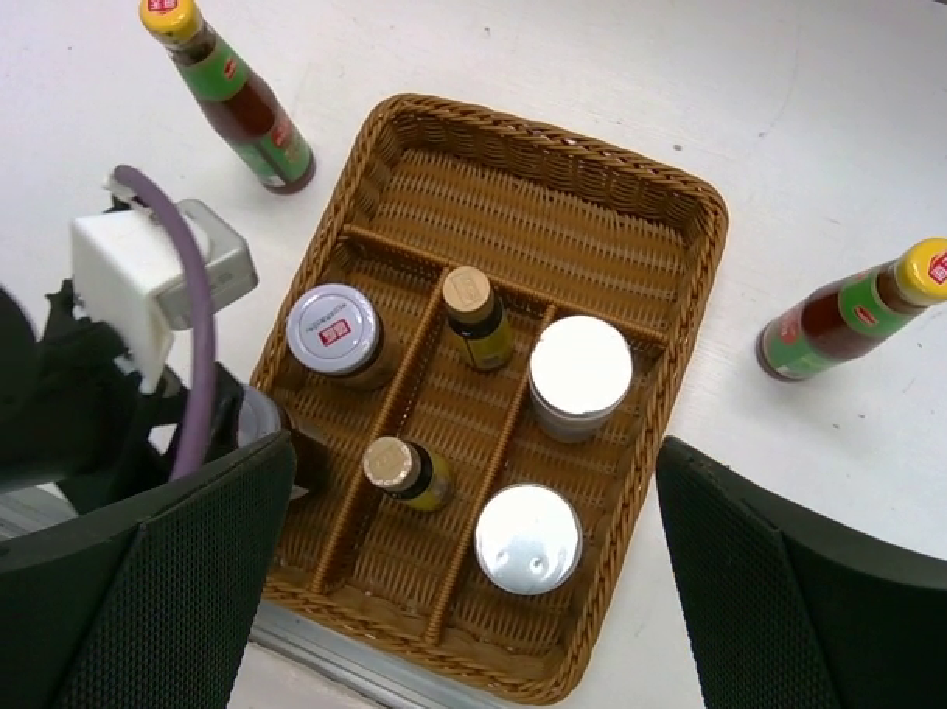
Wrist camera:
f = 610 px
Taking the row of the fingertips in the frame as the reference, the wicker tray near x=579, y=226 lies above it.
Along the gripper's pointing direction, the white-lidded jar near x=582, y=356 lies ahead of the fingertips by 14.4 centimetres.
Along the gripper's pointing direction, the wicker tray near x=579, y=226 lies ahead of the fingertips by 34.2 centimetres.
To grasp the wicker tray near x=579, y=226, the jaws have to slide right.
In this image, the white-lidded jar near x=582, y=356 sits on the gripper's right.
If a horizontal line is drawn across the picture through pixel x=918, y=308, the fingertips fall below it.
